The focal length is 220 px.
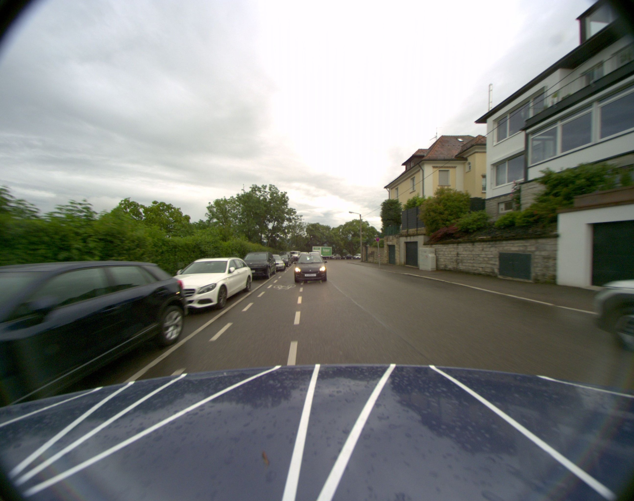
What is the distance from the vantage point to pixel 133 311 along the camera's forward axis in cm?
315

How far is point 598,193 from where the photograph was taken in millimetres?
7499

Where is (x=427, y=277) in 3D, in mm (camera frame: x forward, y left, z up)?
(12983, -6381, -1432)

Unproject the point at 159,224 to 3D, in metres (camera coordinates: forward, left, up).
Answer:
(25.52, 18.17, 3.28)

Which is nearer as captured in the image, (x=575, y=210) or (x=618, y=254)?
(x=618, y=254)

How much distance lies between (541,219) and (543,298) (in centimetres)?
421

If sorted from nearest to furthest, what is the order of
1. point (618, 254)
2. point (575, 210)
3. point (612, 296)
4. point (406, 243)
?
point (612, 296) < point (618, 254) < point (575, 210) < point (406, 243)

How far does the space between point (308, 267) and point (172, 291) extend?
7.58 m

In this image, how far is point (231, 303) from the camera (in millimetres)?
7604

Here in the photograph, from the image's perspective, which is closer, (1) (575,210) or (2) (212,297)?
(2) (212,297)

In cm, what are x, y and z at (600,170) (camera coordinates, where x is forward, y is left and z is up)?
(810, -1028, 298)

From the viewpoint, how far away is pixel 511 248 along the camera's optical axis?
32.6 feet

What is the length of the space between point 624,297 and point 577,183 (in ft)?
26.9

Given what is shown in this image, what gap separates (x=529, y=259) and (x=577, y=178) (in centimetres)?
347

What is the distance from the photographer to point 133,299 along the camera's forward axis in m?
3.29

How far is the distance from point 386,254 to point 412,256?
18.5ft

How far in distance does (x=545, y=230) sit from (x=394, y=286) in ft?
20.7

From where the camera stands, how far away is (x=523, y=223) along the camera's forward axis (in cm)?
995

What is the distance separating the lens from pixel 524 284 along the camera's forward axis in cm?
933

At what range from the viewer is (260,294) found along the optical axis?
909 centimetres

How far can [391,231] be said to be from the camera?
953 inches

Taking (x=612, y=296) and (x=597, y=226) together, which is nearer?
(x=612, y=296)

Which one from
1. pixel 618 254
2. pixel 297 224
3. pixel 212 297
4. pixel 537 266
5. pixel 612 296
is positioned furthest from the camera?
pixel 297 224
